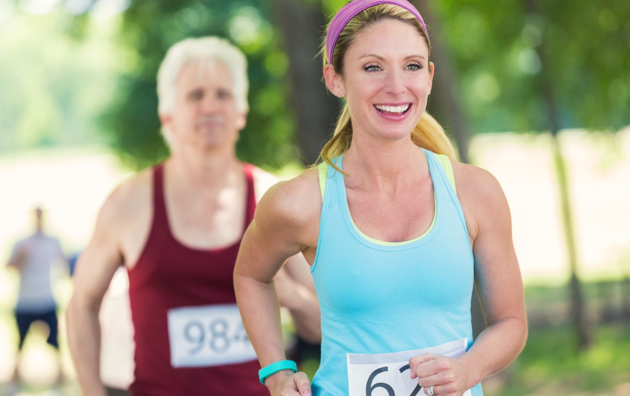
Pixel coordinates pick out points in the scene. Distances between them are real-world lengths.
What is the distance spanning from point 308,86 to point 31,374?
8.07 m

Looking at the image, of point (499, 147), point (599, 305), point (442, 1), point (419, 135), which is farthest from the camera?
point (499, 147)

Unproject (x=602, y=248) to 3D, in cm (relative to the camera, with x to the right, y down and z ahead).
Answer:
(766, 136, 3653)

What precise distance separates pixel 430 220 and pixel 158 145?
2473cm

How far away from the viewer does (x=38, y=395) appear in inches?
618

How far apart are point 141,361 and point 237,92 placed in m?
1.17

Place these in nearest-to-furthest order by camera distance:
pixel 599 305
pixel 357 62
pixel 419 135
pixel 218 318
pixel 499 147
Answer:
pixel 357 62
pixel 419 135
pixel 218 318
pixel 599 305
pixel 499 147

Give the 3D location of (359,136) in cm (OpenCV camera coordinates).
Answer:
(11, -15, 336)

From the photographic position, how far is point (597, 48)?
16281mm

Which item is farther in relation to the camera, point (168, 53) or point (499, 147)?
point (499, 147)

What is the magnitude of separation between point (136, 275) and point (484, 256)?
82.4 inches

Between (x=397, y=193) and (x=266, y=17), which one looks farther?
(x=266, y=17)

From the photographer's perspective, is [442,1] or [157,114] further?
[157,114]

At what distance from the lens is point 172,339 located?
5.03 metres

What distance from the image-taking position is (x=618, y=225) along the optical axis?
43.2 m

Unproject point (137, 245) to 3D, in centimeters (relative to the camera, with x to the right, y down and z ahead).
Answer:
(-65, 18, 506)

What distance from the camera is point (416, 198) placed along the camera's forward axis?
10.7ft

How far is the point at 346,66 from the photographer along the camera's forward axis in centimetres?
324

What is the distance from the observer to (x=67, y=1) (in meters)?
18.0

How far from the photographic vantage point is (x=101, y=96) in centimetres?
7794

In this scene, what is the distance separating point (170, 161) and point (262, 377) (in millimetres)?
2232

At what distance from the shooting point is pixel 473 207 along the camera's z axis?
3207 millimetres

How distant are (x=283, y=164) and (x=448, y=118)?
14.5 m
